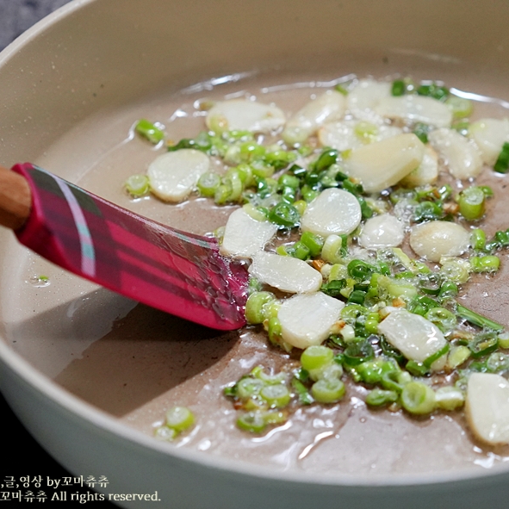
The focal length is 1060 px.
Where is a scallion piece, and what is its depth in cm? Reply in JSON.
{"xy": [477, 319], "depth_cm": 31.8}
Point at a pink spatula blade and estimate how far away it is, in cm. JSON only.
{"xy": [133, 252], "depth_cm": 29.4}
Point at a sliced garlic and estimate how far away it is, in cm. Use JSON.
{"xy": [384, 161], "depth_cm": 35.5}
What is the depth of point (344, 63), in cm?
41.3
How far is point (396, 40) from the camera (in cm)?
41.0
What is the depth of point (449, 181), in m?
0.369
